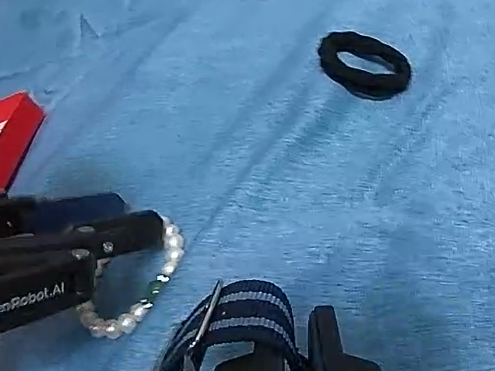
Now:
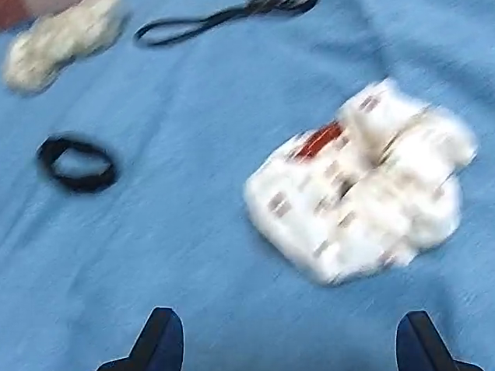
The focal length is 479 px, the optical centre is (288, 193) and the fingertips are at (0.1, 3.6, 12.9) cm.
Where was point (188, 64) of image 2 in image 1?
out of view
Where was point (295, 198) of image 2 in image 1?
out of view
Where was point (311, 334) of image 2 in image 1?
out of view
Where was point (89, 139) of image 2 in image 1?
[375, 40]
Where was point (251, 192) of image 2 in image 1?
out of view
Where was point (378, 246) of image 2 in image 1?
out of view
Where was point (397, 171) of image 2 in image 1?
out of view
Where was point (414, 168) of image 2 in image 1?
out of view
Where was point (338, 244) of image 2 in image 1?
out of view
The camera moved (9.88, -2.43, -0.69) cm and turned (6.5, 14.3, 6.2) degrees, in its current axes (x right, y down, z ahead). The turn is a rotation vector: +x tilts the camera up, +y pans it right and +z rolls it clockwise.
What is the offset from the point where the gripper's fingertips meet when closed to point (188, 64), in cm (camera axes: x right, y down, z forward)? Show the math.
Same point in image 1: out of view, so can't triangulate
Depth ≈ 33.4 cm
Right of the camera ≈ -7.3 cm
Down from the camera ≈ -9.4 cm
Offset = (right, down, depth) - fingertips = (-7.3, -9.4, 33.4) - (0.1, 3.6, 12.9) = (-7.4, -13.0, 20.5) cm
Between the fingers? no
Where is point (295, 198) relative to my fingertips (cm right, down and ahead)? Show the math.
Same point in image 1: out of view, so can't triangulate
Depth ≈ 18.4 cm
Right of the camera = (x - centre x) * depth / focal length = (295 - 288) * 18.4 / 479 = 0.3 cm
Down from the camera = (y - centre y) * depth / focal length = (198 - 193) * 18.4 / 479 = 0.2 cm
Offset = (right, down, depth) - fingertips = (0.3, 0.2, 18.4) - (0.1, 3.6, 12.9) = (0.2, -3.4, 5.5) cm
Between the fingers? no
